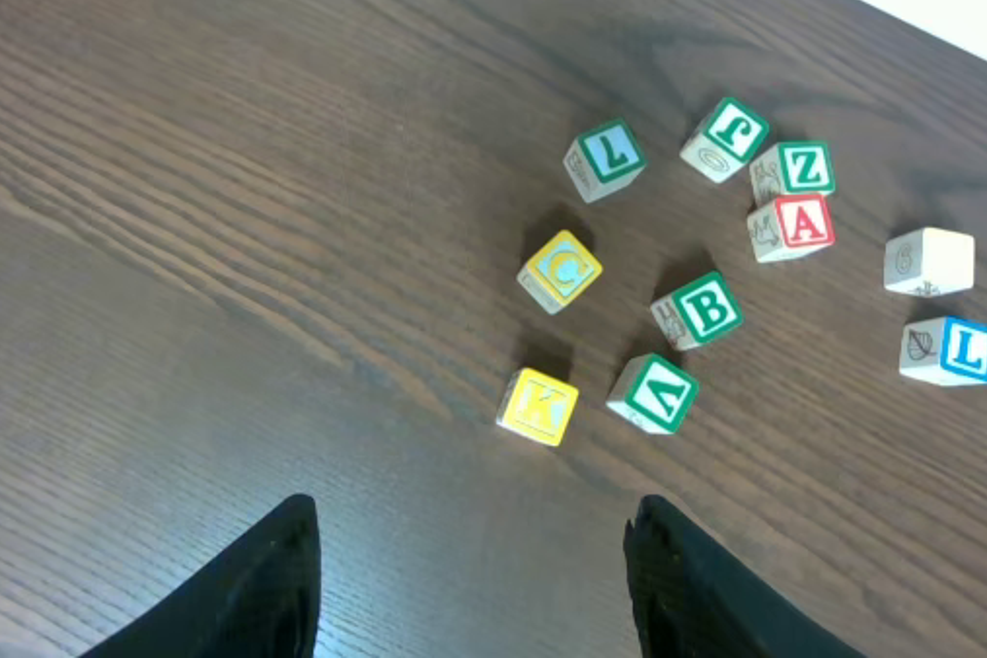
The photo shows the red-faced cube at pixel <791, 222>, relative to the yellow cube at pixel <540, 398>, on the right.
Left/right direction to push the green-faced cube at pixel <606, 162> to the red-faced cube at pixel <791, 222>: right.
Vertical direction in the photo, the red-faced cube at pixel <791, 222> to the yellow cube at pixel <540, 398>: down.
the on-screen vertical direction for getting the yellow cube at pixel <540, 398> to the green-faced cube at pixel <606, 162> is up
